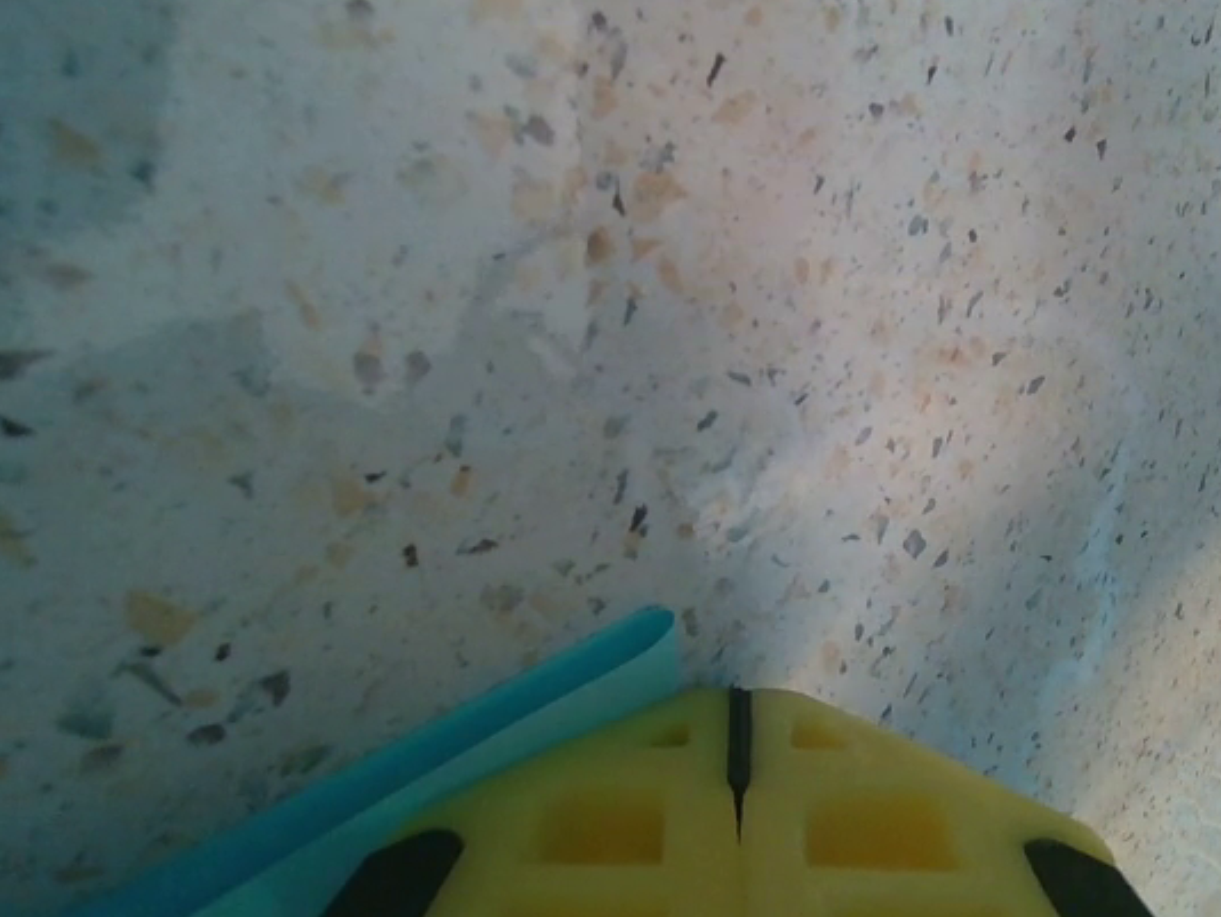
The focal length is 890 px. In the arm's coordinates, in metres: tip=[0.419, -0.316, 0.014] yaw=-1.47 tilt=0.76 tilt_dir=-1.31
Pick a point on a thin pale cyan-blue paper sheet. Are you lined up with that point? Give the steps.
Thin pale cyan-blue paper sheet: pixel (238, 895)
Going straight down, the gripper lands at: (724, 722)
Offset right in the picture: about -0.046 m
Offset up in the picture: about 0.014 m (measured in the arm's xy plane; from this camera angle, the point appears below the landing spot)
Picture right, in the arm's axes = (cos(yaw), sin(yaw)) = (cos(-1.47), sin(-1.47)) = (0.101, -0.995)
Picture up, in the arm's axes = (-sin(yaw), cos(yaw)) = (0.995, 0.101)
Move = offset right * picture right + offset up * picture up = -0.046 * (0.101, -0.995) + 0.014 * (0.995, 0.101) = (0.009, 0.047) m
New position = tip + move = (0.419, -0.316) + (0.009, 0.047) = (0.428, -0.269) m
Length of the move = sqrt(0.009^2 + 0.047^2) = 0.048 m
Lined up (within 0.02 m)? 0.048 >= 0.02, so no
